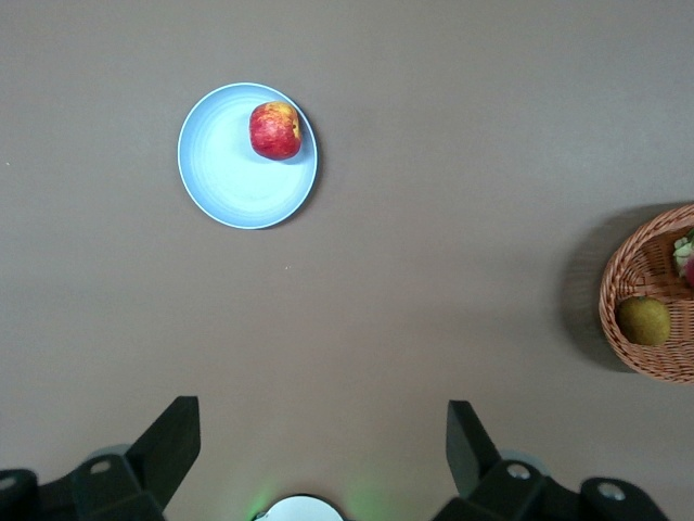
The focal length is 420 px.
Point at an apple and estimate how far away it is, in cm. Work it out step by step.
Location: (273, 125)
Opposite edges: (275, 101), (275, 160)
Span in pixels = 160 − 101 = 59 px
Real span ≈ 7.3 cm
Distance from the camera = focal length × real span ÷ span in pixels = 420 × 7.3 ÷ 59 = 52.0 cm
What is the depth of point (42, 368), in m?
0.693
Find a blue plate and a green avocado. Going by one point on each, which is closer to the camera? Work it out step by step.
Blue plate: at (246, 190), depth ≈ 61.1 cm
Green avocado: at (642, 315), depth ≈ 55.4 cm
Compare the depths: 55.4 < 61.1
Closer: green avocado
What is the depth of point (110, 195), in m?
0.633
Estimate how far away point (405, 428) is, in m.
0.671
